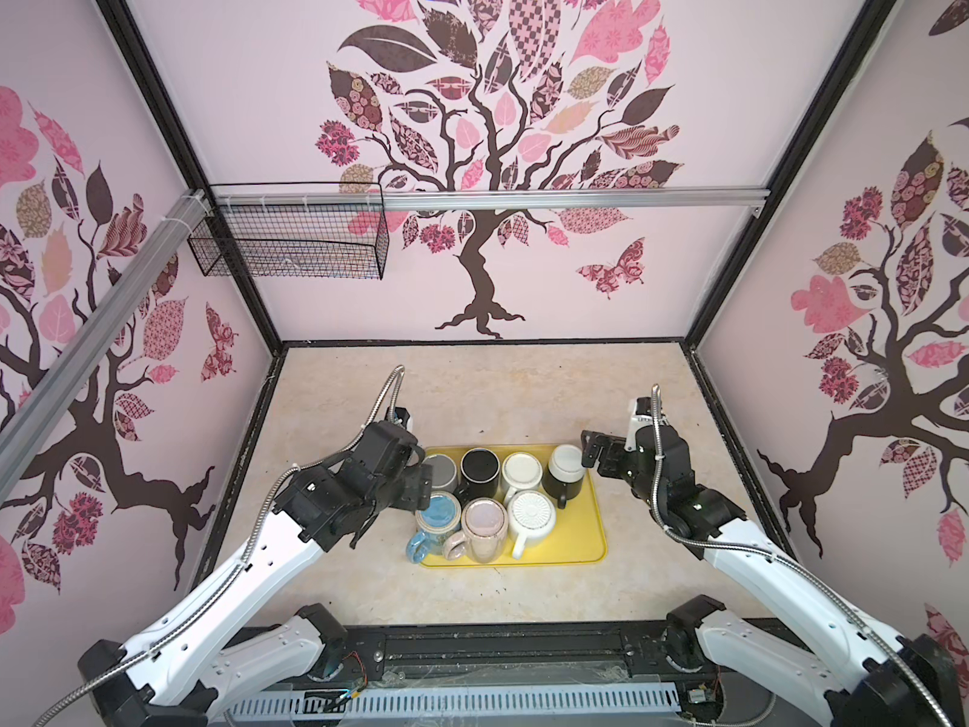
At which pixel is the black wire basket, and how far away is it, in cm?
(246, 228), 96.6 cm
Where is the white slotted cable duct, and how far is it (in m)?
(424, 701), 0.716 m
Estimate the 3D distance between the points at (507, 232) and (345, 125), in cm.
41.1
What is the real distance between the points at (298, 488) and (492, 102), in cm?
75.8
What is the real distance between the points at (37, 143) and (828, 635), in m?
1.096
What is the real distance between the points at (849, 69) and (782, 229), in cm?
28.5
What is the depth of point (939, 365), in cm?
63.0
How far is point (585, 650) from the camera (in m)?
0.767
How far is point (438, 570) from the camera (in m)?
0.842
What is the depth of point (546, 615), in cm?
79.5
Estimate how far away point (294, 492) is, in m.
0.483
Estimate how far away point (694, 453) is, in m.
1.032
